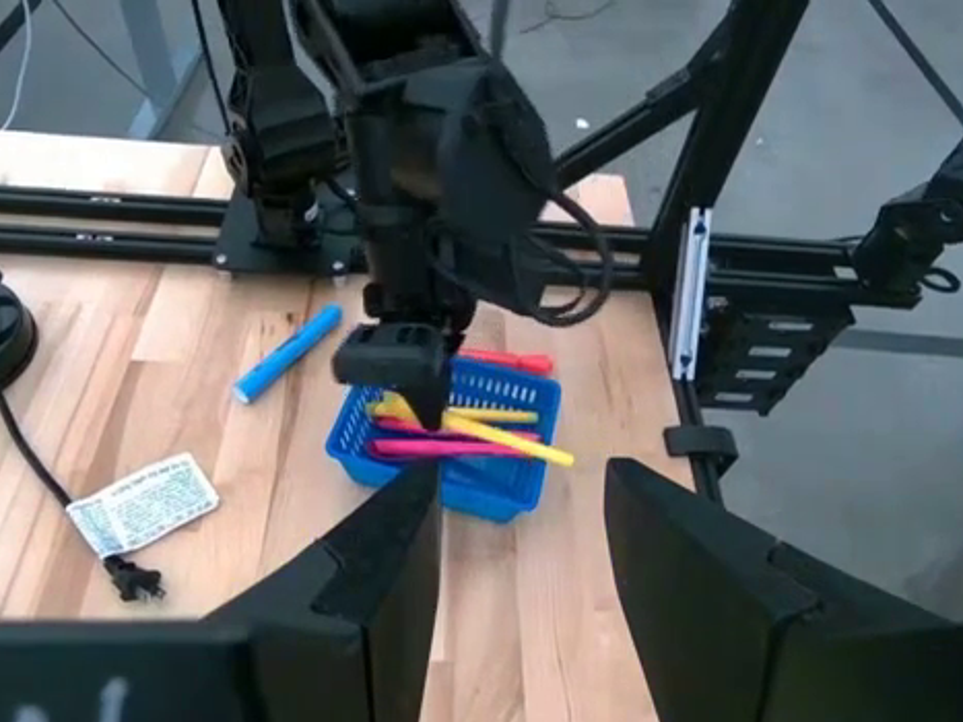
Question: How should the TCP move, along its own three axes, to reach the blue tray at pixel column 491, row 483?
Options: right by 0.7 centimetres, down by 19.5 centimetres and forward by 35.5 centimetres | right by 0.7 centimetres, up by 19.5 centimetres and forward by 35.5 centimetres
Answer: right by 0.7 centimetres, down by 19.5 centimetres and forward by 35.5 centimetres

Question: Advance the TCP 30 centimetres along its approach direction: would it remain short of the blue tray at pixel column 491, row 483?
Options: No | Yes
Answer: Yes

